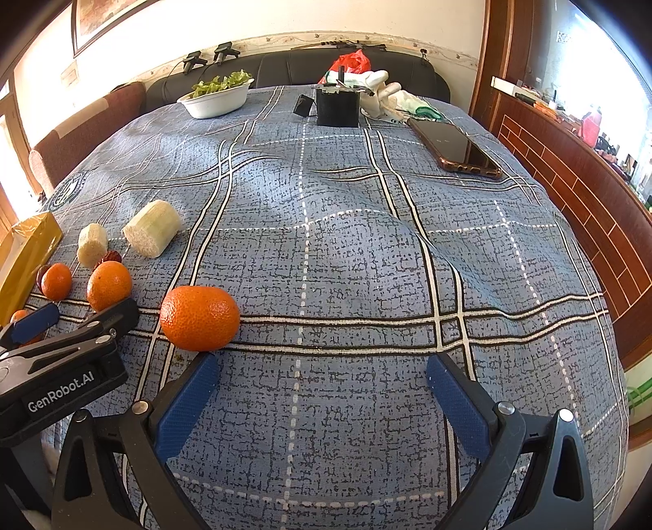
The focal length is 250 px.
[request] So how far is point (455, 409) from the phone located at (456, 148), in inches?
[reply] They're about 10.5 inches apart.
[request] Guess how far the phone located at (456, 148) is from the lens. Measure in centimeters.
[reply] Looks like 22.3 centimeters.
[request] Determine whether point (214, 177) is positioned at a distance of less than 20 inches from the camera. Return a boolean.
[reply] true
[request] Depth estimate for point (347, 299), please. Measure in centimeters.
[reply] 13.3 centimeters.
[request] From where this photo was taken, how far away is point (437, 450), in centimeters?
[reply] About 8.2 centimeters.
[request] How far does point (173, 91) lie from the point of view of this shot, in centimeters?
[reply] Roughly 96.0 centimeters.
